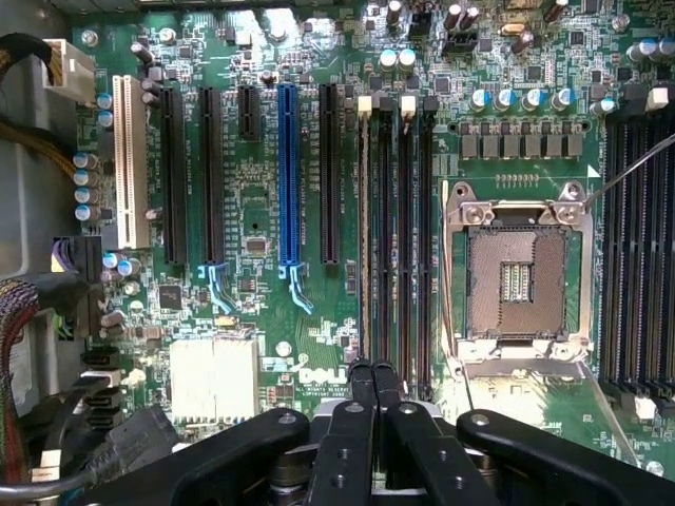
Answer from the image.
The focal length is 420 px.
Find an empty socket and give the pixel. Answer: [517, 276]
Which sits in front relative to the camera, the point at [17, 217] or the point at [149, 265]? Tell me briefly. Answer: the point at [17, 217]
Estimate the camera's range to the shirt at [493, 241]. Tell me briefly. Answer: I'd need a view that shows the shirt, and this one doesn't.
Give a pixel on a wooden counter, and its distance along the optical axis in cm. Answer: This image doesn't seem to have a wooden counter in it.
